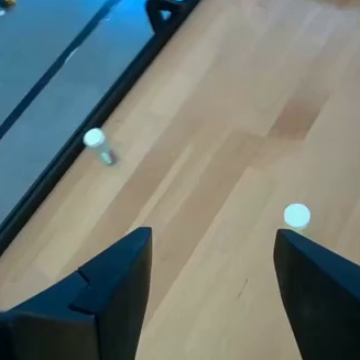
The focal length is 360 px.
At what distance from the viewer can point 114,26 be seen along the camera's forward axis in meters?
2.101

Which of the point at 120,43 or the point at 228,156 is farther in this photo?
the point at 120,43

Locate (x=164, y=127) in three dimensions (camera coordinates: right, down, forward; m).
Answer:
(-0.024, -0.080, 0.545)

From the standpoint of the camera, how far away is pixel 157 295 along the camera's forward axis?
432 millimetres

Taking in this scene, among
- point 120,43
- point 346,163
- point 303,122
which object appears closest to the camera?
point 346,163

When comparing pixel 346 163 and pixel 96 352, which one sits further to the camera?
pixel 346 163

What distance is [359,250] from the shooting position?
15.64 inches

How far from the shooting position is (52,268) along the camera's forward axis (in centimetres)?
48.3

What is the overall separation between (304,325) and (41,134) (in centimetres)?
192.9

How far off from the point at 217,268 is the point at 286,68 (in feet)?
1.042

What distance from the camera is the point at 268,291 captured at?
40.2 centimetres

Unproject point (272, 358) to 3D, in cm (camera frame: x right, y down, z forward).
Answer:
(9.8, 18.9, 37.2)

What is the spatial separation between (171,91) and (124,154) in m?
0.128

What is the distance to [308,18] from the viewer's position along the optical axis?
22.45 inches

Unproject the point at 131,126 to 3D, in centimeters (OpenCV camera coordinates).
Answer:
(-7.6, -8.5, 56.2)

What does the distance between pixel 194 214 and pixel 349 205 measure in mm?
190

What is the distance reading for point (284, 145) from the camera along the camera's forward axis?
48.0cm

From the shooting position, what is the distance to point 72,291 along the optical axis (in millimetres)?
66

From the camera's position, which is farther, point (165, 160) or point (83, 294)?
point (165, 160)

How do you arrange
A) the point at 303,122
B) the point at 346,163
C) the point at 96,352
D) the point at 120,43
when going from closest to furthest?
the point at 96,352 → the point at 346,163 → the point at 303,122 → the point at 120,43

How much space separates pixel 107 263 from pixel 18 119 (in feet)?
6.831

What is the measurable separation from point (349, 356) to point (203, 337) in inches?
14.24

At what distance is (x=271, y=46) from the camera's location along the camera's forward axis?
1.847 feet
